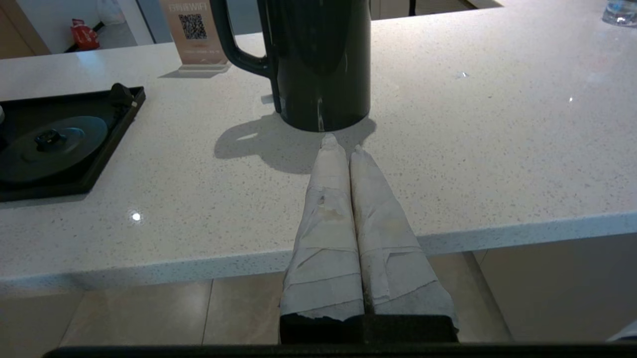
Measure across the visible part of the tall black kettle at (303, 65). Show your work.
Actual size ~ 17.1 cm
Opposite edges: (237, 65), (370, 65)
Apparent size = 370 - 237 = 133 px
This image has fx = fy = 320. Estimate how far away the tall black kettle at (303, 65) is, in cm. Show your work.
Distance from the camera = focal length * actual size / apparent size = 320 * 17.1 / 133 = 41.1 cm
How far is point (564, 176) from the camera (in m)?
0.36
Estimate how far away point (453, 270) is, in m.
1.15
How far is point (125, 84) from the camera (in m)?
0.60
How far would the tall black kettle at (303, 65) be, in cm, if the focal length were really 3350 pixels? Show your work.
Distance from the camera = focal length * actual size / apparent size = 3350 * 17.1 / 133 = 430.7 cm
